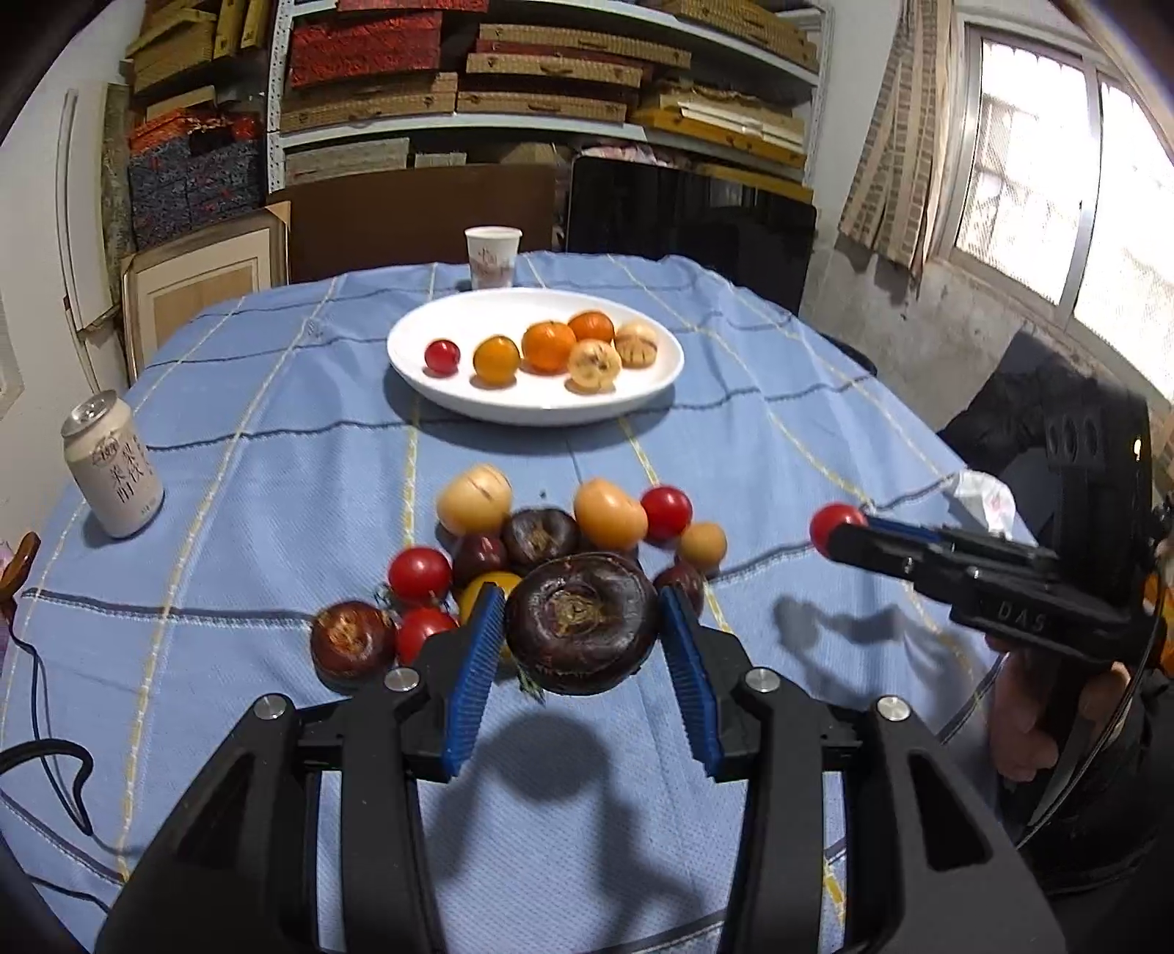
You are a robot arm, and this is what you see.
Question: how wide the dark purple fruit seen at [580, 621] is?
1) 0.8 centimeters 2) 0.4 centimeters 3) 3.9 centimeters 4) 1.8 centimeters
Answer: 3

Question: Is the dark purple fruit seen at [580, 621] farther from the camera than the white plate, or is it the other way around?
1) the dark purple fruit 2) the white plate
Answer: 2

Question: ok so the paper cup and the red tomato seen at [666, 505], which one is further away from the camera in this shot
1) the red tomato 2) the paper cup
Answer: 2

